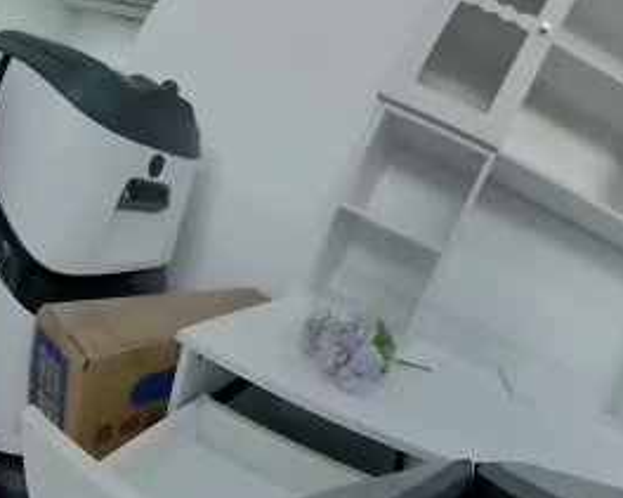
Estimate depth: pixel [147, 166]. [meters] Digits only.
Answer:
0.834
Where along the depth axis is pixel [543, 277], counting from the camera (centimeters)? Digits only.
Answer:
86.2
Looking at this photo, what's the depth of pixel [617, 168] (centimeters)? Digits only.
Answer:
78.2
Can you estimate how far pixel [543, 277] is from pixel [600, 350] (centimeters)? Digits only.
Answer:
30.7
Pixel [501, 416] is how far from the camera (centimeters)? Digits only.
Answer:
57.2
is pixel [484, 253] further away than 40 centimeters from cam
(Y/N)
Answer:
Y.
